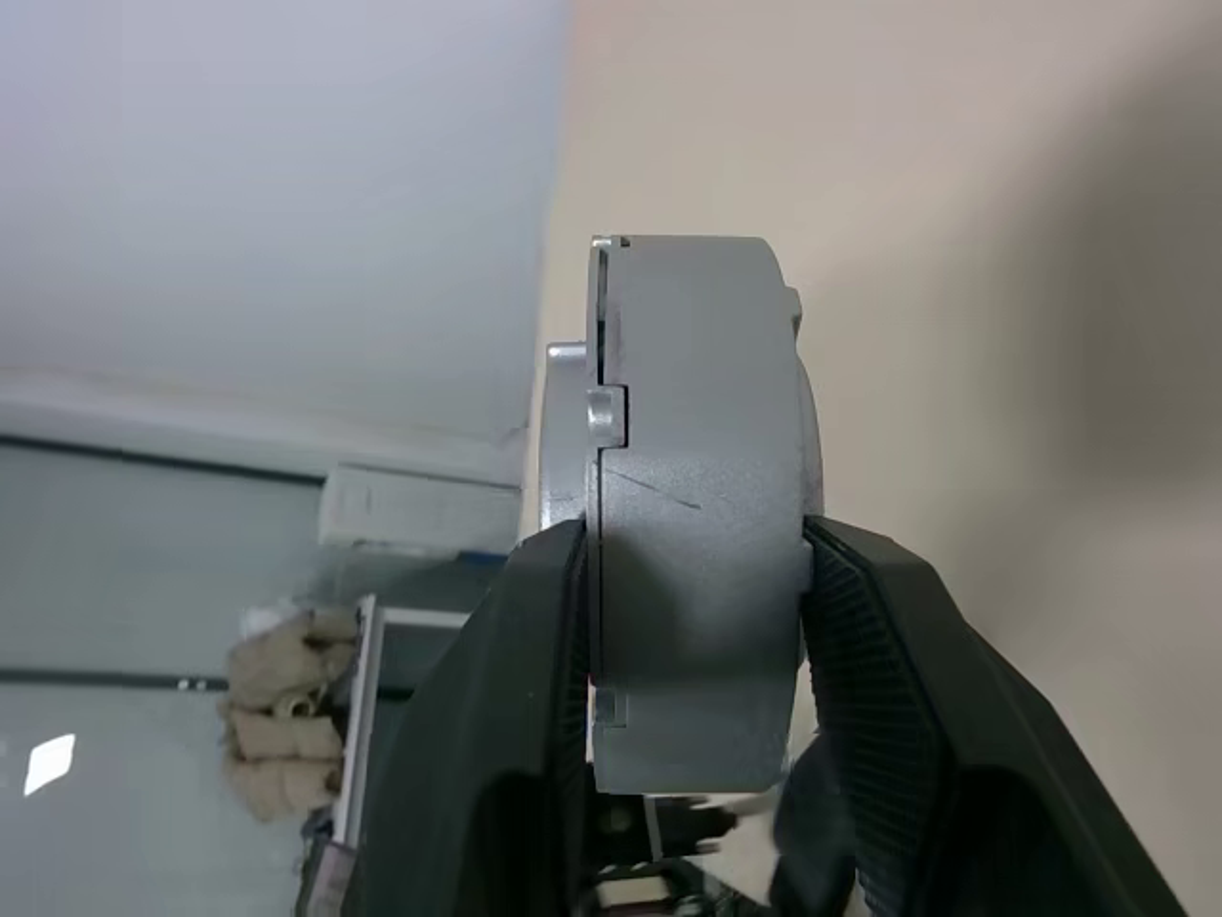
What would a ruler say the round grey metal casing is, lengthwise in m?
about 0.074 metres
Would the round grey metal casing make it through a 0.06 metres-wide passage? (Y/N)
Y
